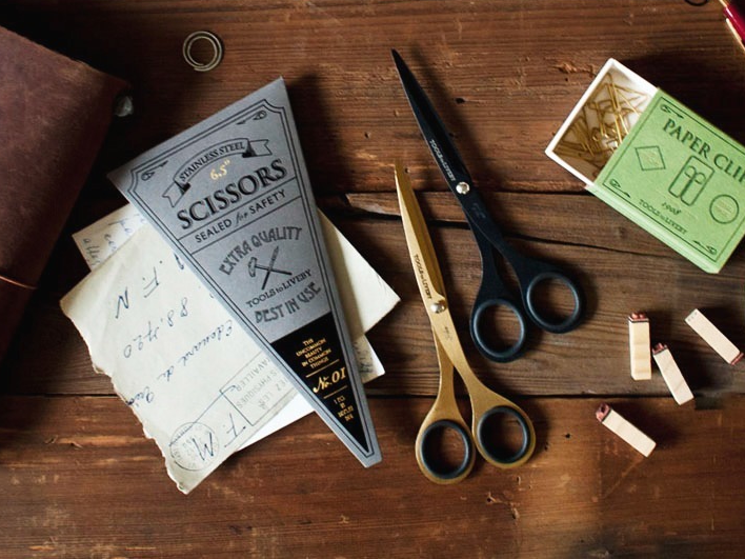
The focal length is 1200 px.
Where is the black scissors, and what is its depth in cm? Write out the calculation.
Position in the image: (489, 240)
Edge pixels: (393, 51), (546, 331)
Apparent span = √((546 - 393)² + (331 - 51)²) = 319 px
Physical span ≈ 15.9 cm
Distance from the camera = focal length × physical span / apparent span = 1200 × 15.9 / 319 = 59.8 cm
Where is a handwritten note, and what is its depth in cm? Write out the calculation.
Position in the image: (195, 344)
Edge pixels: (62, 303), (381, 373)
Apparent span = √((381 - 62)² + (373 - 303)²) = 327 px
Physical span ≈ 16.4 cm
Distance from the camera = focal length × physical span / apparent span = 1200 × 16.4 / 327 = 60.2 cm
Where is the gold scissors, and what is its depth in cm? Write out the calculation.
Position in the image: (452, 364)
Edge pixels: (396, 165), (490, 462)
Apparent span = √((490 - 396)² + (462 - 165)²) = 312 px
Physical span ≈ 15.6 cm
Distance from the camera = focal length × physical span / apparent span = 1200 × 15.6 / 312 = 60.0 cm
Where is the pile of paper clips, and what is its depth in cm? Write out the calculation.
Position in the image: (603, 123)
Edge pixels: (574, 157), (631, 88)
Apparent span = √((631 - 574)² + (157 - 88)²) = 89 px
Physical span ≈ 4.5 cm
Distance from the camera = focal length × physical span / apparent span = 1200 × 4.5 / 89 = 60.7 cm
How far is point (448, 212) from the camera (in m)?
0.610
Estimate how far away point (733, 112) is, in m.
0.614
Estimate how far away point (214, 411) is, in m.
0.603
